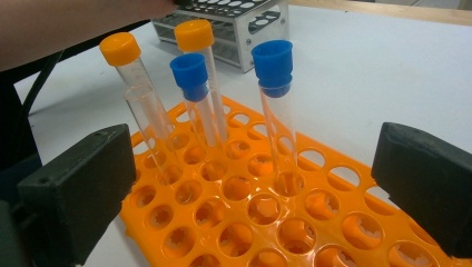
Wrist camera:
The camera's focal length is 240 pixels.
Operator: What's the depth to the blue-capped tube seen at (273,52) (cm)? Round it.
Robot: 10 cm.
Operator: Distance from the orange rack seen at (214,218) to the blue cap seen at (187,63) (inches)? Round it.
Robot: 4 in.
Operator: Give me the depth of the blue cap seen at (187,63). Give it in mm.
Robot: 114 mm.
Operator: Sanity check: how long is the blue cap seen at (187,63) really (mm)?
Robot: 23 mm.
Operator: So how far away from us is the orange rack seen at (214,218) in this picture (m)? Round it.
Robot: 0.15 m.
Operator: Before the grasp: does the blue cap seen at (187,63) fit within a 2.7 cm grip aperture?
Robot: Yes.
